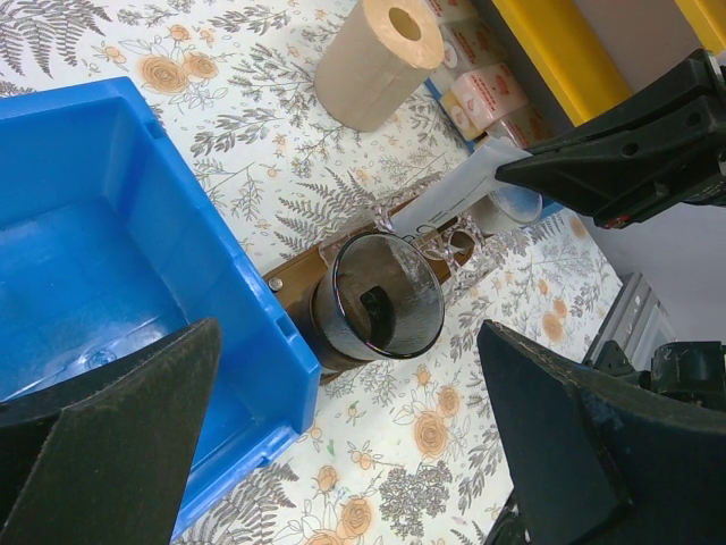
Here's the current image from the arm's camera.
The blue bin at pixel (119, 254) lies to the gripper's left.
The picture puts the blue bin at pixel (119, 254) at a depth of 323 mm.
